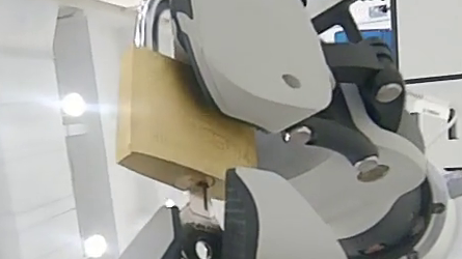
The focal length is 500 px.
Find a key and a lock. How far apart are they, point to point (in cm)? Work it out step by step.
Key: at (198, 240), depth ≈ 14.8 cm
Lock: at (182, 119), depth ≈ 15.6 cm
Offset in the image plane ≈ 3.7 cm
Depth offset = 15.6 − 14.8 = 0.8 cm
Distance = √(offset in the image plane² + depth offset²) = √(3.7² + 0.8²) = 3.8 cm
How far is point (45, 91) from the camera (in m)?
4.49
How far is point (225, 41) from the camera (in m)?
0.16
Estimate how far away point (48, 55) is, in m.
4.54
